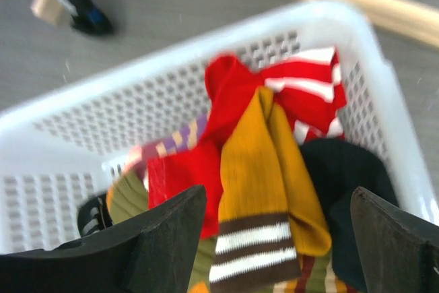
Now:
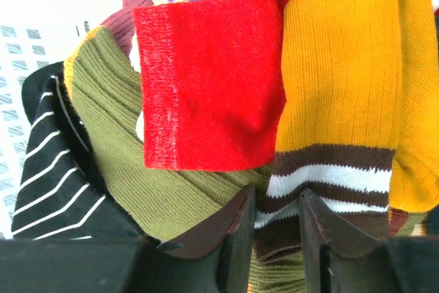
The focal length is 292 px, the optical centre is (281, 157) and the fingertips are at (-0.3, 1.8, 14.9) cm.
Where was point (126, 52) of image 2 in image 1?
[142, 181]
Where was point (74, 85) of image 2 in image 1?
[112, 201]
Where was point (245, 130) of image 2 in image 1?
[206, 214]
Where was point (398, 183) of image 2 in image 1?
[298, 236]
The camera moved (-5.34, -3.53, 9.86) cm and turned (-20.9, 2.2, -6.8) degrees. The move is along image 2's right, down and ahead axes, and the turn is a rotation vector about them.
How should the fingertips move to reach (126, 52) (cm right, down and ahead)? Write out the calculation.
Match in image 1: (142, 181)
Lens distortion: small
Without the rotation = (142, 181) rotated by (20.9, -2.2, 6.8) degrees = (125, 53)
Shift in x = 125 - 126 = -1 px, too small to triangulate
Depth ≈ 13.7 cm
Right of the camera = (x - centre x) × depth / focal length = (126 - 281) × 13.7 / 292 = -7.3 cm
Down from the camera = (y - centre y) × depth / focal length = (52 - 157) × 13.7 / 292 = -4.9 cm
Offset = (right, down, depth) - fingertips = (-7.3, -4.9, 13.7) - (-0.3, 1.8, 14.9) = (-7.0, -6.7, -1.2) cm
Between the fingers? no
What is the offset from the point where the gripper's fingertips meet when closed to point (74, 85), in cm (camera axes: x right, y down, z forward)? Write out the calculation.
Match in image 1: (112, 201)
Lens distortion: small
Without the rotation = (112, 201) rotated by (20.9, -2.2, 6.8) degrees = (94, 71)
Shift in x = 94 - 74 = 20 px
Pixels from centre = 94 - 281 = -187 px
Depth = (focal length × move right - pixels from centre × move ahead) / shift = (292 × (-5.34) - (-187) × 9.86) / 20 = (-1559.28 - (-1843.82)) / 20 = 284.54 / 20 = 14.2 cm
Right of the camera ≈ -10.2 cm
Down from the camera ≈ -3.5 cm
Offset = (right, down, depth) - fingertips = (-10.2, -3.5, 14.2) - (-0.3, 1.8, 14.9) = (-9.9, -5.3, -0.7) cm
Between the fingers? no
